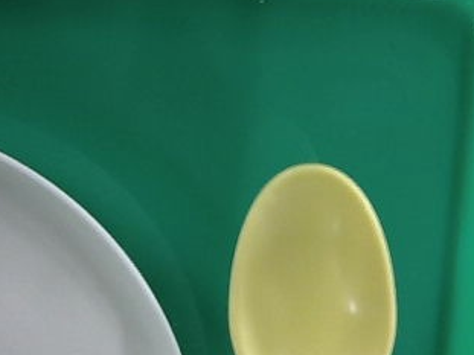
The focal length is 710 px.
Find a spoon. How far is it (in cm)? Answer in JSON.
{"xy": [311, 294], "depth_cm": 15.5}
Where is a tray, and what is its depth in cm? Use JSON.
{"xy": [165, 32], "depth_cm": 19.9}
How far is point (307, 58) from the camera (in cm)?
20.0
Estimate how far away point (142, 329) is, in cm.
19.5
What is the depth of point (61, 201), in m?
0.187
